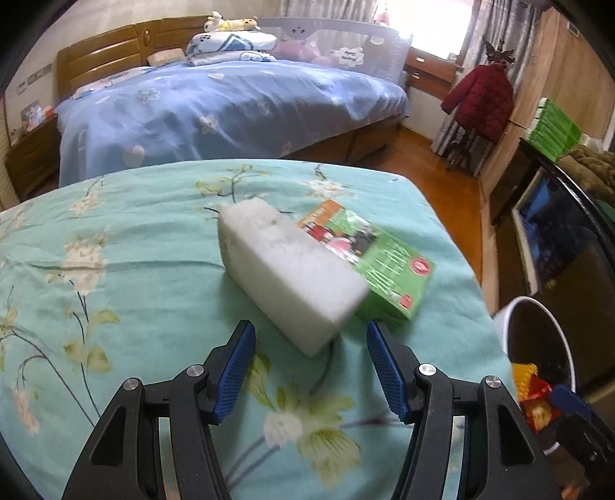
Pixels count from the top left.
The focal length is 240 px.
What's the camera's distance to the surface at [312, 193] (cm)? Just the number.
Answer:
19.0
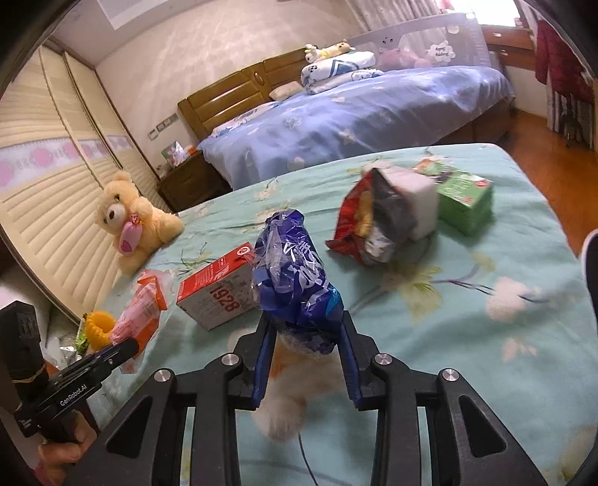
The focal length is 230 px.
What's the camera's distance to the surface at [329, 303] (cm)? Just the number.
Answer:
9.7
